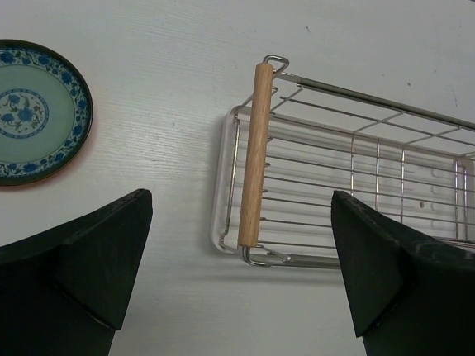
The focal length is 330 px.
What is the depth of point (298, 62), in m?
0.486
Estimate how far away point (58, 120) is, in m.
0.349
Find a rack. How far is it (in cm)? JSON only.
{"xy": [304, 139], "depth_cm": 46.4}
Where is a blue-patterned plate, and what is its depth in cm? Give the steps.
Position in the image: (41, 96)
Edge pixels: (42, 47), (42, 178)
Size in pixels = 178 − 47 = 131 px
Real size ≈ 14.0 cm
Distance = focal length × real size / size in pixels = 330 × 14.0 / 131 = 35.3 cm
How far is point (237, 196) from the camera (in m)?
0.417
